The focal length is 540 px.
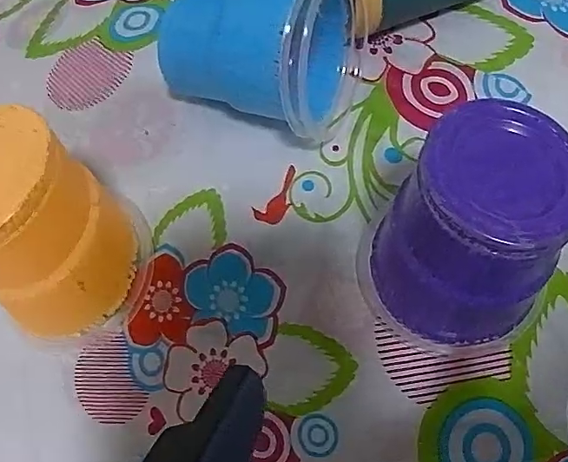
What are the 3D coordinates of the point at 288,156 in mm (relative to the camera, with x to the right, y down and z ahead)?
(2, -34, 245)

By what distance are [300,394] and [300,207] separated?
8.1 centimetres

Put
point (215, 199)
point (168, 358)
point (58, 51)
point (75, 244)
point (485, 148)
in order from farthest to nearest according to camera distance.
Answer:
point (58, 51) > point (215, 199) > point (168, 358) > point (75, 244) > point (485, 148)

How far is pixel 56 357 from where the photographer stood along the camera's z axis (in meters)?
0.209

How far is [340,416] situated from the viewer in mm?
190

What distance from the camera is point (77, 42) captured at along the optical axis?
0.296 meters

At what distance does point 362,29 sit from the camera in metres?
0.248

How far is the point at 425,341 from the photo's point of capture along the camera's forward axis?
19.9 cm

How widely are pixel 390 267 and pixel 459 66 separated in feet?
0.450

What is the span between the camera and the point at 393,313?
19.8 centimetres

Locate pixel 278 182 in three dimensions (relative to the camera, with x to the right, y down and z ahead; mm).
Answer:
(-3, -21, 238)

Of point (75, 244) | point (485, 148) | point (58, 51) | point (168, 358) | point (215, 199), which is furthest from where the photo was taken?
point (58, 51)

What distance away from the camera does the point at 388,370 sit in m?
0.196

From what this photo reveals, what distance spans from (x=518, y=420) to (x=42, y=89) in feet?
0.966

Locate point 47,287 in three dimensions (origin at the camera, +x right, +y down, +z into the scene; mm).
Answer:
(-85, 19, 175)

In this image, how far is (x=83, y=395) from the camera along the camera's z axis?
0.201 meters

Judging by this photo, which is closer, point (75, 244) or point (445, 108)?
point (75, 244)

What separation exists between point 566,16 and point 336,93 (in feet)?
0.545

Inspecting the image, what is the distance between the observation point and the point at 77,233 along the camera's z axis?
177 millimetres

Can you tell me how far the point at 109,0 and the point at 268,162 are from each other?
175 mm

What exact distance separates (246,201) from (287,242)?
28 mm

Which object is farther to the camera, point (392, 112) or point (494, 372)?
point (392, 112)

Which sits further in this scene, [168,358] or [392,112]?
[392,112]
